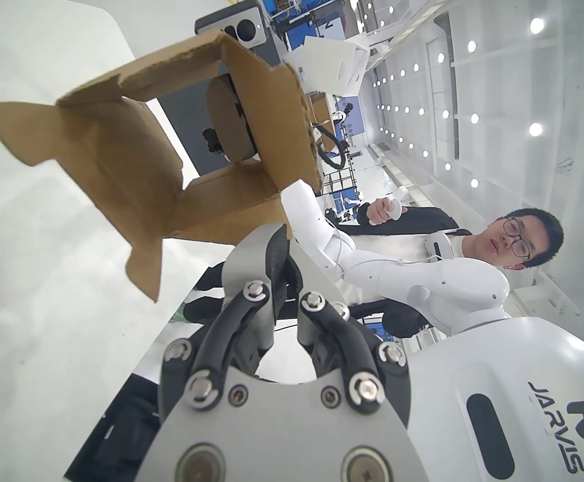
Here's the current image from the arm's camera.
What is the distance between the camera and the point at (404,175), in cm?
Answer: 655.5 centimetres
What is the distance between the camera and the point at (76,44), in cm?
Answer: 34.1 centimetres
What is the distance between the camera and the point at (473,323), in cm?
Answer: 32.5 centimetres
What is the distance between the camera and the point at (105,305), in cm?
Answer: 32.9 centimetres
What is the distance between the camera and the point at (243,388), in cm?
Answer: 6.1 centimetres
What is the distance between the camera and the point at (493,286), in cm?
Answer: 33.5 centimetres
